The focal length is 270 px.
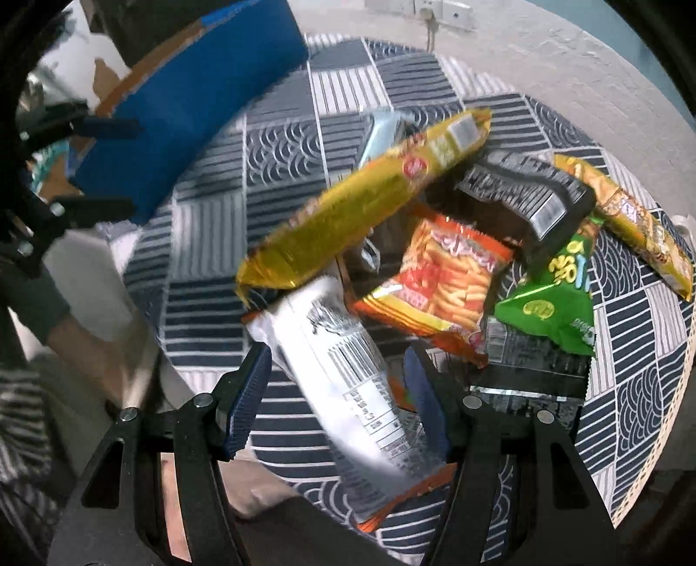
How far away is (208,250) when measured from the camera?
0.204m

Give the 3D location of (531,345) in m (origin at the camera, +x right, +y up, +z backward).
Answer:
(0.116, -0.038, -0.127)

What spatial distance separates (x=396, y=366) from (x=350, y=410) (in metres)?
0.073

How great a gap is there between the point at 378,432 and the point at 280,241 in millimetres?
95

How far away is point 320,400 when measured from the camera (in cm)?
10.0

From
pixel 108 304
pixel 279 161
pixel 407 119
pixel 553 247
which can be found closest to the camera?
pixel 553 247

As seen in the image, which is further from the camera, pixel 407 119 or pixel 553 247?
pixel 407 119

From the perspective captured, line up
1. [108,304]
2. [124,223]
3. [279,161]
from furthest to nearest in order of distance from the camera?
[108,304] → [124,223] → [279,161]

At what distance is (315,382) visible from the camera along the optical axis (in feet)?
0.342

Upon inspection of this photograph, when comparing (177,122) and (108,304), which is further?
(108,304)

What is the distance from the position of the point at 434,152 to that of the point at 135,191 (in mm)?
268

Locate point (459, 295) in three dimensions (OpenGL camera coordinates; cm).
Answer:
(6.4, -0.7, -13.1)

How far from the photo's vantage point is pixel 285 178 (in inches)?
8.44

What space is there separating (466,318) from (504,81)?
0.264m

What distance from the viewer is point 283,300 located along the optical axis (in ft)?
0.442

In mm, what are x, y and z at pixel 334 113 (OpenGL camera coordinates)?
(-3, 163, -223)

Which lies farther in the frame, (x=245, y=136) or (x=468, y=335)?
(x=245, y=136)

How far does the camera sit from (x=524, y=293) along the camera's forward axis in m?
0.130

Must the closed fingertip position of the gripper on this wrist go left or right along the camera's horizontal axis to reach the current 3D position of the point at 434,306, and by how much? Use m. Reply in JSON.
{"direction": "right", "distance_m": 0.049}

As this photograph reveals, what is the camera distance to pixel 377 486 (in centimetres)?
8.7

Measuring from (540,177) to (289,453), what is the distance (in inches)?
9.31

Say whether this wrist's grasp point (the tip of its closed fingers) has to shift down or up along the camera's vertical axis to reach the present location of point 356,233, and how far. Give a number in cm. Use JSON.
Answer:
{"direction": "up", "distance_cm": 6.2}

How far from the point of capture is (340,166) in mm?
211

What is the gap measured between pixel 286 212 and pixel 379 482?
192 mm

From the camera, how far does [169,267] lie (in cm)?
20.2

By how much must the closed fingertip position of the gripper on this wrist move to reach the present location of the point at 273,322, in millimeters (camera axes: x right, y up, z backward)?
(-33, 16, -1)

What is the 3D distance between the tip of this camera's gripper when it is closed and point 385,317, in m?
0.031
